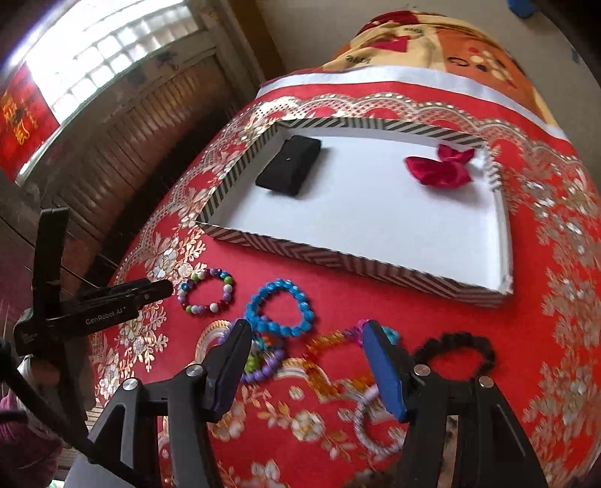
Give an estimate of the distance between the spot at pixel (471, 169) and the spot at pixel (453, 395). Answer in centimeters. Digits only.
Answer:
29.7
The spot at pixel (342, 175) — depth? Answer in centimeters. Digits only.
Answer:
27.7
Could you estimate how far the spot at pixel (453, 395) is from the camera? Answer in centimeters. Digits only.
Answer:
6.0
